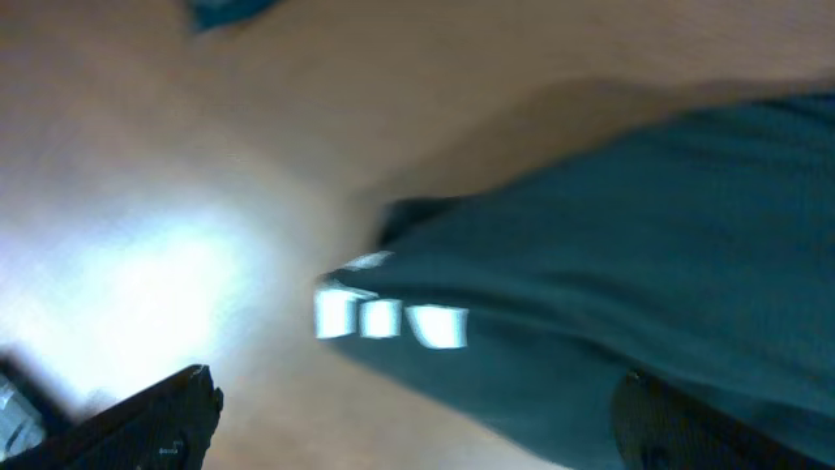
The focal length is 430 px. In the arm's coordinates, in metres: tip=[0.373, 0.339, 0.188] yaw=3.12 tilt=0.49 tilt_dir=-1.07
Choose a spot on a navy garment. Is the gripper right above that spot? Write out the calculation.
Navy garment: at (642, 260)
Going straight down, the gripper lands at: (484, 295)
Offset right in the image ≈ 0.080 m
Offset up in the image ≈ 0.021 m
Image right, in the arm's axes = (cos(yaw), sin(yaw)) = (cos(3.12), sin(3.12)) = (-1.000, 0.022)
Image up, in the arm's axes = (-sin(yaw), cos(yaw)) = (-0.022, -1.000)
Move = offset right * image right + offset up * image up = 0.080 * (-1.000, 0.022) + 0.021 * (-0.022, -1.000) = (-0.080, -0.019) m
Target = tip + move = (0.373, 0.339) + (-0.080, -0.019) = (0.293, 0.320) m
Distance to move = sqrt((-0.080)^2 + (-0.019)^2) = 0.082 m
Lined up (within 0.02 m)? 0.082 >= 0.02, so no
